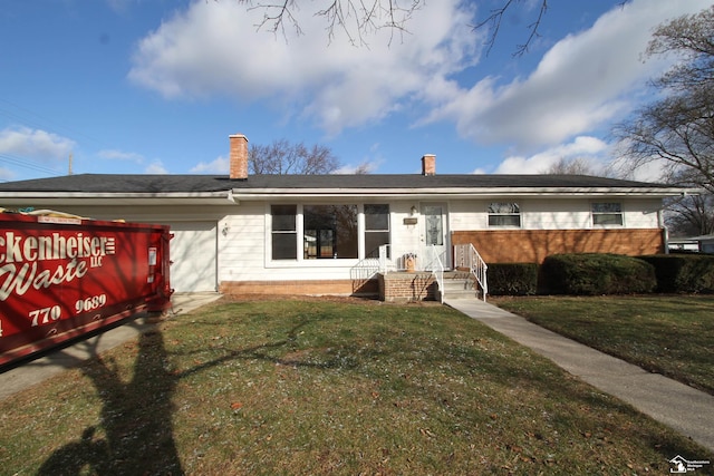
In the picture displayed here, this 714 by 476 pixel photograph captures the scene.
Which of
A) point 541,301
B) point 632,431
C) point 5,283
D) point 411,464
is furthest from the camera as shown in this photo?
point 541,301

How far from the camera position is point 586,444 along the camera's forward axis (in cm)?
253

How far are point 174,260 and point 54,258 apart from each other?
6317 millimetres

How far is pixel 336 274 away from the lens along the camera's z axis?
10602 millimetres

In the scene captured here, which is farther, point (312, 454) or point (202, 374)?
point (202, 374)

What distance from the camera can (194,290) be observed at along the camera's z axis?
10.5m

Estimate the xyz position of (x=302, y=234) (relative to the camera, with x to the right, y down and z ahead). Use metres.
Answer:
(-1.67, -0.10, 10.58)

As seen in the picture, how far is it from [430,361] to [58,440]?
3608mm

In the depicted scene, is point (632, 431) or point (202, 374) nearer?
point (632, 431)

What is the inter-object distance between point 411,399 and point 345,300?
656cm

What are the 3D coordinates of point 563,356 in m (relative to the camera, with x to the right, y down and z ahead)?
(2.86, 1.63, 4.74)

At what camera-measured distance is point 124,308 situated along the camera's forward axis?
6102 millimetres

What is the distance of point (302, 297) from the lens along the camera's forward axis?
33.3 ft

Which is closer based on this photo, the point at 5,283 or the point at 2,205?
the point at 5,283

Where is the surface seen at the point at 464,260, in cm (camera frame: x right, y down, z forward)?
(335, 70, 1069)

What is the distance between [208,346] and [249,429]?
2.52 metres

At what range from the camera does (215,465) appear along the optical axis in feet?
7.55

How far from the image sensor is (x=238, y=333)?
553 centimetres

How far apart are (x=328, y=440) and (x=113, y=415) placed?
1996mm

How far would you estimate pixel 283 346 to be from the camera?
4910 millimetres

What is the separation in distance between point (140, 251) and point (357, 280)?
19.4 feet

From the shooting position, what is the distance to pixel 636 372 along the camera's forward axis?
4.09 m

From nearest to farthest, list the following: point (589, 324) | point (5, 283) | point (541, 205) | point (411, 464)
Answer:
point (411, 464) → point (5, 283) → point (589, 324) → point (541, 205)
